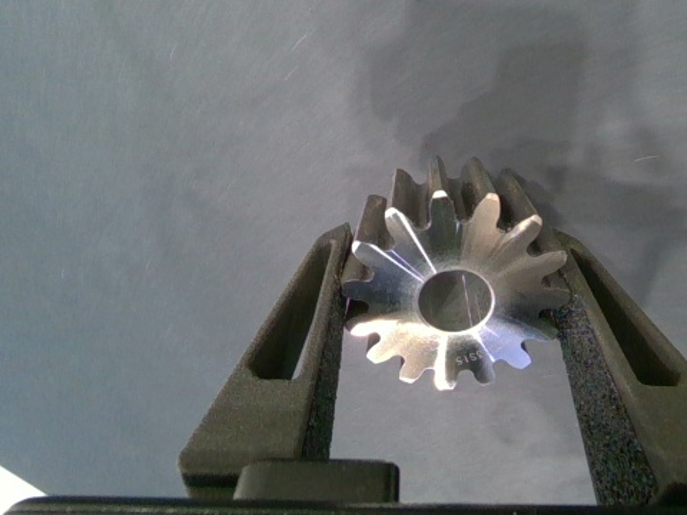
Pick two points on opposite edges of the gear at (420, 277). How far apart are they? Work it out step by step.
Actual size ~ 4.7 cm
Endpoints: (342, 289), (566, 255)
Apparent size = sqrt((566 - 342)**2 + (289 - 255)**2) = 227 px
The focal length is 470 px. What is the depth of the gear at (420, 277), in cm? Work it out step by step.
Depth = focal length * actual size / apparent size = 470 * 4.7 / 227 = 9.7 cm
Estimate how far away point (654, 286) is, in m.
0.171
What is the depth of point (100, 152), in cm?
17.8
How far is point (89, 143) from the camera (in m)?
0.177
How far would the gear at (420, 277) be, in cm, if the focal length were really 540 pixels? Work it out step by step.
Depth = focal length * actual size / apparent size = 540 * 4.7 / 227 = 11.2 cm
